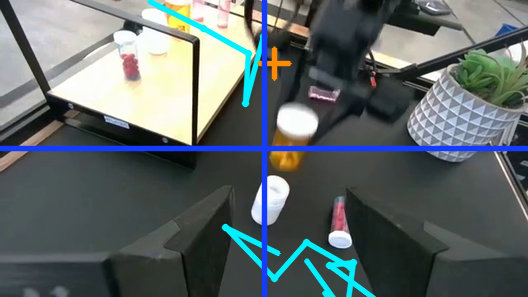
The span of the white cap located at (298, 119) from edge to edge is 4 centimeters.
